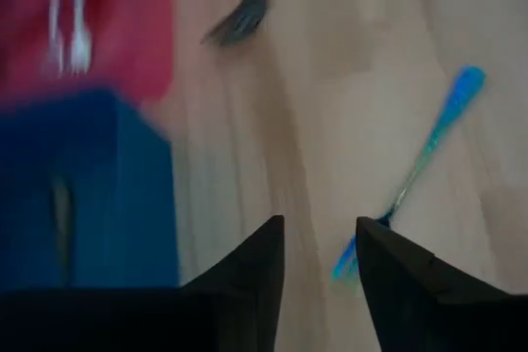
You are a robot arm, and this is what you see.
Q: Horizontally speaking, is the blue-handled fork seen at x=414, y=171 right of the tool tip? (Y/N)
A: Y
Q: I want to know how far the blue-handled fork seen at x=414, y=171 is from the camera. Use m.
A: 0.213 metres or so.
